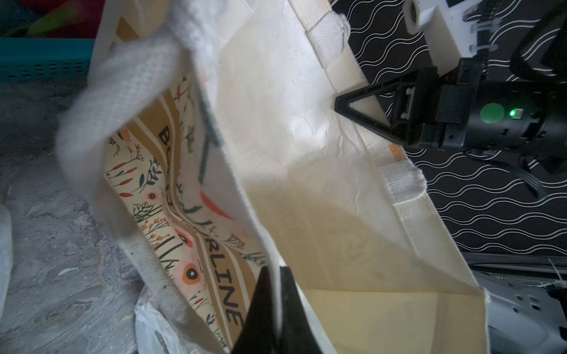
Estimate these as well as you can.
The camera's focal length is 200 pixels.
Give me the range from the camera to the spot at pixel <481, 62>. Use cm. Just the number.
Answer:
14
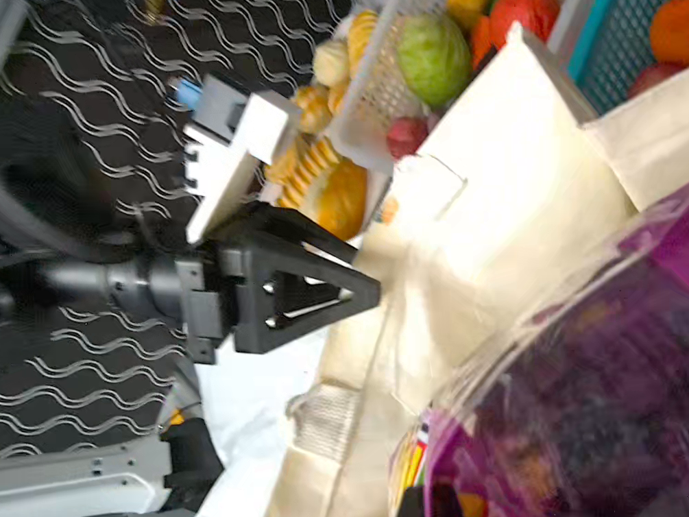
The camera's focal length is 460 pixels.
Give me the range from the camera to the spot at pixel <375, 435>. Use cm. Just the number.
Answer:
30
